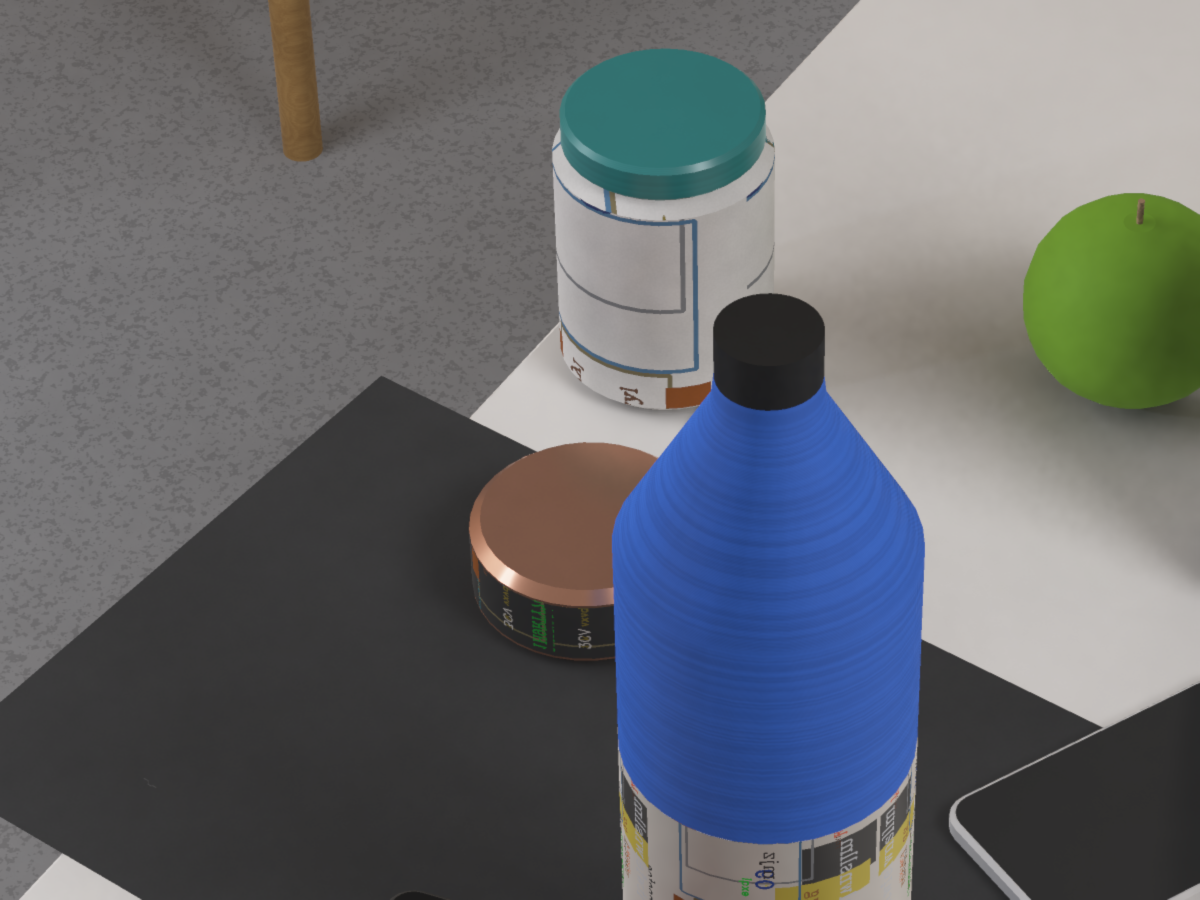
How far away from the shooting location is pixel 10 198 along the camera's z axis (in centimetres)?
275.4

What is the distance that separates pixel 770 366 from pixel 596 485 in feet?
1.24

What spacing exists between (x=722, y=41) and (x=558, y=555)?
59.66 inches

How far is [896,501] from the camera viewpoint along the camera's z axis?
1098 mm

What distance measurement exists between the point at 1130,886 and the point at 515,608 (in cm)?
23.9

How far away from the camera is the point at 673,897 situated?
1161mm

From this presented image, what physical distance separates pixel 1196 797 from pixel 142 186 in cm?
154.5

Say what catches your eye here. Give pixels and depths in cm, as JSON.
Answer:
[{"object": "jar", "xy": [659, 220], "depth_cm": 143.2}, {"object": "can", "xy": [553, 547], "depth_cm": 139.7}]

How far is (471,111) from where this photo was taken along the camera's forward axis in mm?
2814

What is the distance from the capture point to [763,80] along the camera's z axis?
2.83 meters

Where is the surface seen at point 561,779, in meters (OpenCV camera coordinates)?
(-0.013, 0.113, 1.362)

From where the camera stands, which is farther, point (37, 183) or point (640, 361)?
point (37, 183)

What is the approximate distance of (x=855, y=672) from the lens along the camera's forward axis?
1092mm

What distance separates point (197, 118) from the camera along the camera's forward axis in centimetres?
281.6

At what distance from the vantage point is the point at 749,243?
1.46m

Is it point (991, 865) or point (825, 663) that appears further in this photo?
point (991, 865)

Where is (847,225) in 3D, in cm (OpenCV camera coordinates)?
(9.9, -9.0, 158.1)

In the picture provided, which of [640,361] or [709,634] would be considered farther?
[640,361]
